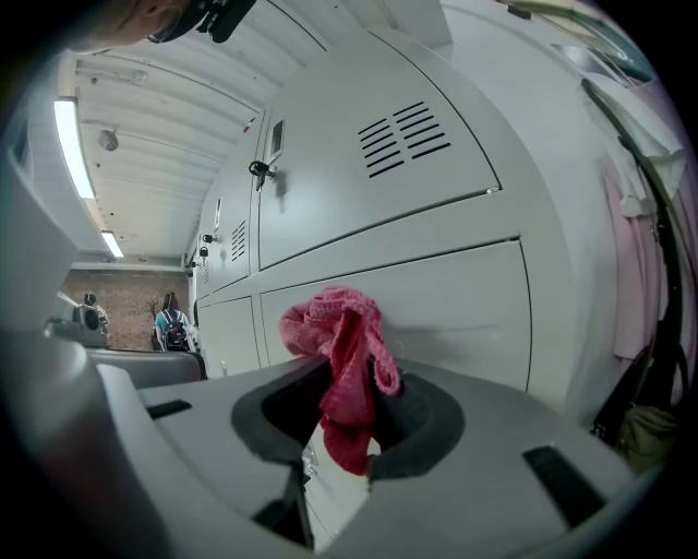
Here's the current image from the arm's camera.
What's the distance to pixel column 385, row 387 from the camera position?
about 3.1 inches
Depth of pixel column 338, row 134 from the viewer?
about 5.6 inches
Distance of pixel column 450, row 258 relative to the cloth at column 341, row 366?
about 3.7 inches
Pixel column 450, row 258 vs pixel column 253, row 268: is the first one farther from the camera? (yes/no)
no
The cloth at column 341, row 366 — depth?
about 3.8 inches
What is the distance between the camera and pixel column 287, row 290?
about 6.8 inches
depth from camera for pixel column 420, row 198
about 3.9 inches
